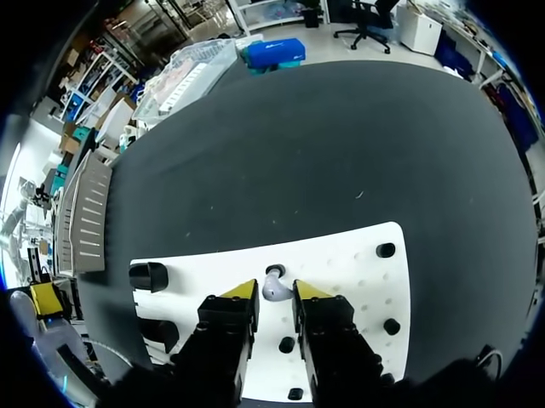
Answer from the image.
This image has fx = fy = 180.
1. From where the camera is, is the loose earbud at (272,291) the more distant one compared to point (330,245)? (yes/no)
no
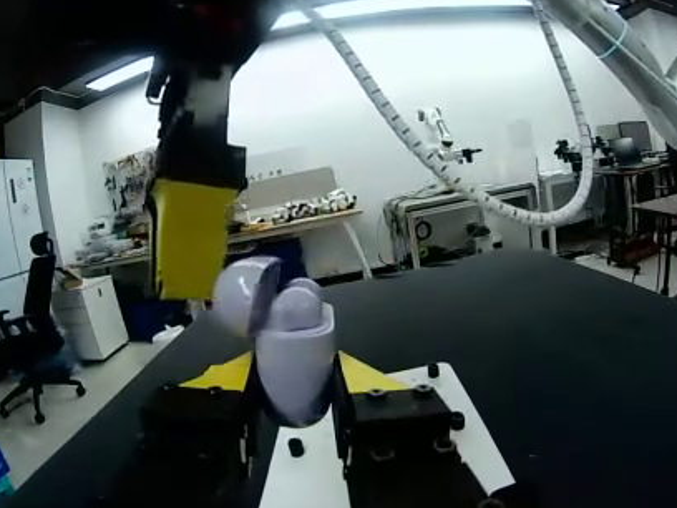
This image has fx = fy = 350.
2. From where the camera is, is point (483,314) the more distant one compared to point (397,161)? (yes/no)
no
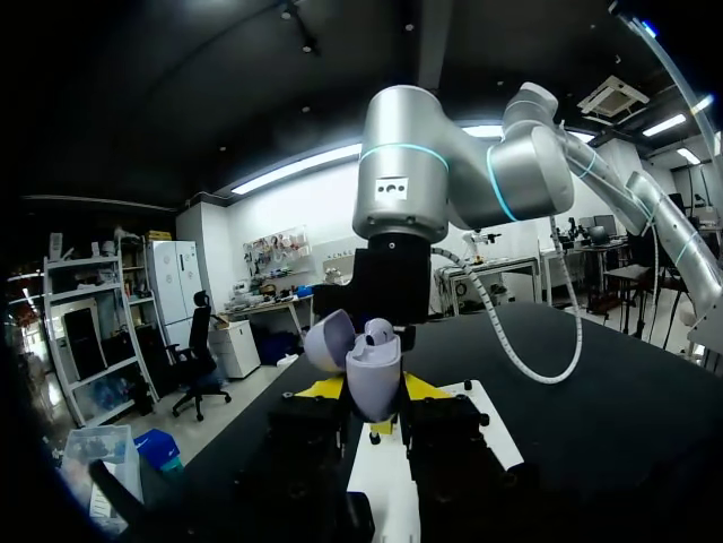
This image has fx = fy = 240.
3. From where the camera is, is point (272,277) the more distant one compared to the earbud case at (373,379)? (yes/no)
yes
